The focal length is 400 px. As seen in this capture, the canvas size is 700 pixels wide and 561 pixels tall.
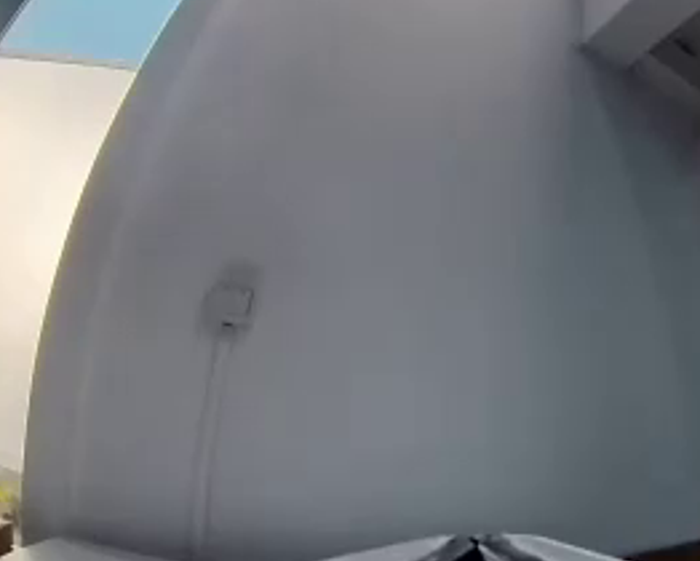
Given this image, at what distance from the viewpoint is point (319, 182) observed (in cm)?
92.0

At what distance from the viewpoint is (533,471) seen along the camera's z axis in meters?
0.809

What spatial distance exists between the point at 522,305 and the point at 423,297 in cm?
25.3

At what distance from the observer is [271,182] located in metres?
0.908

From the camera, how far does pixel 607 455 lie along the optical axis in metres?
0.840

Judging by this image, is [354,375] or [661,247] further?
[661,247]

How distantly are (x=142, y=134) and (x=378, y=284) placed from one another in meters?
0.617

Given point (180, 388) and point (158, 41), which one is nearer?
point (180, 388)

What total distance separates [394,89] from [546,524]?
3.804ft

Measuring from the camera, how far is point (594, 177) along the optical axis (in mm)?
1040

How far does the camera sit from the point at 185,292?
0.834m

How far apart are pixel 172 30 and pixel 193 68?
5.41 inches

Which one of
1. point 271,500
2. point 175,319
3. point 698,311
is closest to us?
point 271,500

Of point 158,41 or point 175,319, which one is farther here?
point 158,41

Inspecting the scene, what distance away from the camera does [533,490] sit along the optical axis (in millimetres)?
796

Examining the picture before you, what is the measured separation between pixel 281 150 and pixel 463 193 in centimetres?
43.0

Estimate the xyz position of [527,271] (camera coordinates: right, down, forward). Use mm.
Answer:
(432, -32, 932)

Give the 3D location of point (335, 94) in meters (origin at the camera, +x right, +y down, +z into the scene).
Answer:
(-0.050, -0.447, 0.979)

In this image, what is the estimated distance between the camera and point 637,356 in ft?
3.021

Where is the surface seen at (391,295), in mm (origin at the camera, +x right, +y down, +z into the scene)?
(87, 31, 877)

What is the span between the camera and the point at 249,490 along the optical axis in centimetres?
74.7

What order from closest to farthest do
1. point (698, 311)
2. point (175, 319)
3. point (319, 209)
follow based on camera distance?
point (175, 319) < point (319, 209) < point (698, 311)

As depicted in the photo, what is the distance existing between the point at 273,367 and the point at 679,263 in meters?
1.254
